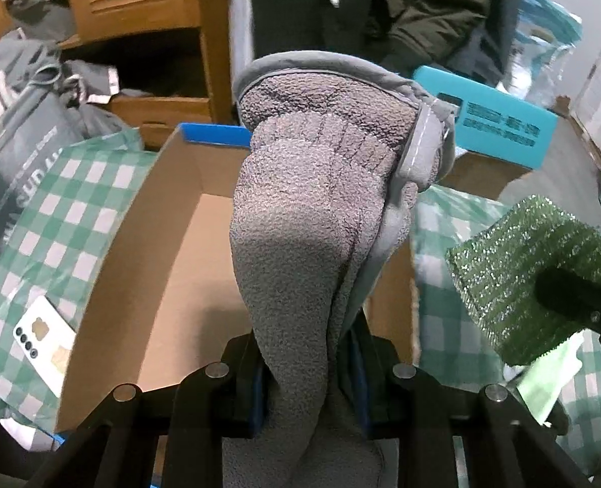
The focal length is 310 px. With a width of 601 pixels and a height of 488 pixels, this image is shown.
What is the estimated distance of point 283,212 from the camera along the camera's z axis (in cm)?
8.6

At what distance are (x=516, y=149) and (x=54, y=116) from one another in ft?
2.944

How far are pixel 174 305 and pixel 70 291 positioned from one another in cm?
15.7

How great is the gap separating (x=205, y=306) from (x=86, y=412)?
6.52 inches

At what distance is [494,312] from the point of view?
0.423ft

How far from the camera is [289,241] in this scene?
85 mm

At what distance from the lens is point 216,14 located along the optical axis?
552 mm

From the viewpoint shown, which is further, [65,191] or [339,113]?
[65,191]

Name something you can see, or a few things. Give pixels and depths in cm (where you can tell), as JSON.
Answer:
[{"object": "sponge", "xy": [537, 275], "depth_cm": 11.2}, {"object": "white phone", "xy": [47, 346]}, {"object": "open cardboard box", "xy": [179, 275], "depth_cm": 32.3}, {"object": "grey fleece glove", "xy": [315, 215], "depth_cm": 8.6}]

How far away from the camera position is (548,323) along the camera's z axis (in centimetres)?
11.0

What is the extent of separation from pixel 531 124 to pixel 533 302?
0.563 metres

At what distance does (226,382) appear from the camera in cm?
7.6

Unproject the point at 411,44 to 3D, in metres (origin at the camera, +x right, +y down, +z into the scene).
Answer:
(0.184, -0.329, 0.412)

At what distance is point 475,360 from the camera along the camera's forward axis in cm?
27.9

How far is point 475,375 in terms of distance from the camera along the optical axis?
0.889 feet

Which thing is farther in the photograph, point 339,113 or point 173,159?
point 173,159

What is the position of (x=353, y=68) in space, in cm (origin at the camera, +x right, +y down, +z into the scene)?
(1.7, -5.7, 8.8)

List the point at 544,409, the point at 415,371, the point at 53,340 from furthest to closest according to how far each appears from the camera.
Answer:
the point at 53,340 > the point at 544,409 > the point at 415,371
